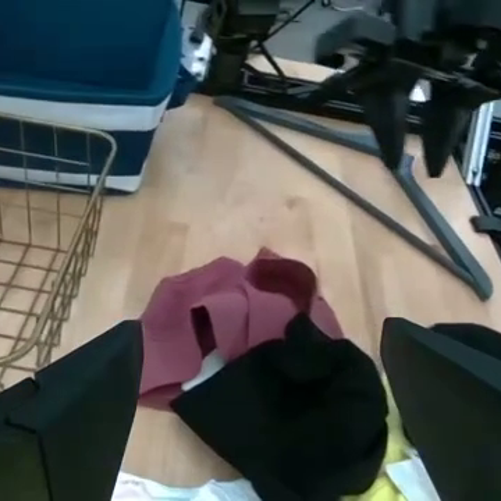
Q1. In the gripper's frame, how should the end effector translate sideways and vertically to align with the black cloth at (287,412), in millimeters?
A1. Right: 38mm, then down: 156mm

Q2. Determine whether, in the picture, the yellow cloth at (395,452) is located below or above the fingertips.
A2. Below

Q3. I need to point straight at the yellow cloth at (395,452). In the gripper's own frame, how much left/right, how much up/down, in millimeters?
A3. Right: 111mm, then down: 176mm

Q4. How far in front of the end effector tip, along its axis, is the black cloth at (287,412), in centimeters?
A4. 16.3cm

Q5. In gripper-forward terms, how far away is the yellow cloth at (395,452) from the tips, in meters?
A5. 0.145m

